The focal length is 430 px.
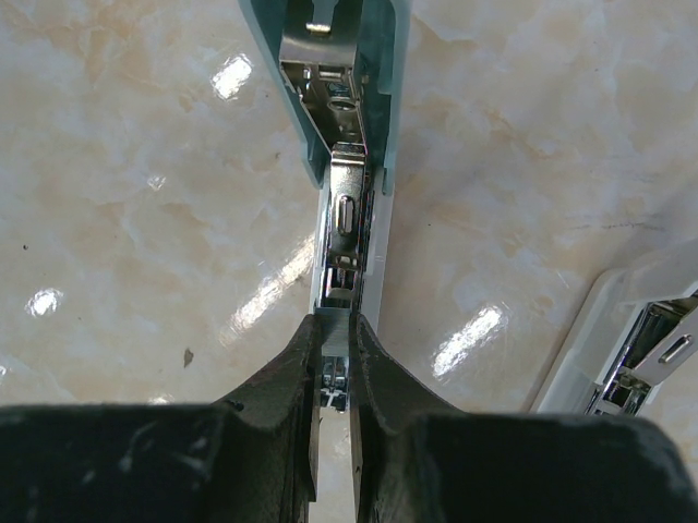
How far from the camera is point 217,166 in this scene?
184 mm

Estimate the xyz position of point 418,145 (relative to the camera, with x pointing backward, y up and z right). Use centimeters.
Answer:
(-17.4, 4.9, 2.8)

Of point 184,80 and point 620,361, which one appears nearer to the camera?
point 620,361

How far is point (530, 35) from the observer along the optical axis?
0.164 metres

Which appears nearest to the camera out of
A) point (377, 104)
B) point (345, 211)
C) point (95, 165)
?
point (377, 104)

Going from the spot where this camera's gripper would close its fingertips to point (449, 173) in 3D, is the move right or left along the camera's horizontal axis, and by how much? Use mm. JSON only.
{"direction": "right", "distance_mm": 45}

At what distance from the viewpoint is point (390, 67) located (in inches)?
3.63

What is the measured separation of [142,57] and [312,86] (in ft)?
0.435

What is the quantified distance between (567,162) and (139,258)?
188 millimetres

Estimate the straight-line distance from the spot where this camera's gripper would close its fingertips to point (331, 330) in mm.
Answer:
6

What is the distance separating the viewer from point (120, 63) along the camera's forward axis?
0.182 metres

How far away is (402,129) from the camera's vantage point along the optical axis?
0.569 ft

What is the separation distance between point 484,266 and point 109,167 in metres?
0.170

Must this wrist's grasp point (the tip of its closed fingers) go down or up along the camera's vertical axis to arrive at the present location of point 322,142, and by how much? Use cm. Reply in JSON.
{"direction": "up", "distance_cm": 5.7}

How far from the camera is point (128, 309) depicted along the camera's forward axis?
0.650ft

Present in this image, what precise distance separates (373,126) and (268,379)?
7.1 centimetres

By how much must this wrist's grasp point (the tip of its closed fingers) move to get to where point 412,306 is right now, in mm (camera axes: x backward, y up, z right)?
(-35, 2, 31)

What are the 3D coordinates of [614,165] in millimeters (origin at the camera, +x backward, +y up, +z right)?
(-167, 40, 105)

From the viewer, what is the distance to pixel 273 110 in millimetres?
178

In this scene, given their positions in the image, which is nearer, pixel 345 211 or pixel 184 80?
pixel 345 211

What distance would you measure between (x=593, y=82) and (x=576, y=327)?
0.097 m

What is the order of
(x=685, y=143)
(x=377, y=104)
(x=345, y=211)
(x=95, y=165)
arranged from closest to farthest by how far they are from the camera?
(x=377, y=104) → (x=345, y=211) → (x=685, y=143) → (x=95, y=165)

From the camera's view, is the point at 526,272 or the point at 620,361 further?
the point at 526,272

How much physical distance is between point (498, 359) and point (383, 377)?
0.110 m

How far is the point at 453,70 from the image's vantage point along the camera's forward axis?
0.552 feet

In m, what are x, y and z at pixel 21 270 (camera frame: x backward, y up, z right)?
(-0.201, -0.003, -0.156)

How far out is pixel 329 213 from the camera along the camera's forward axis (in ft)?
0.469
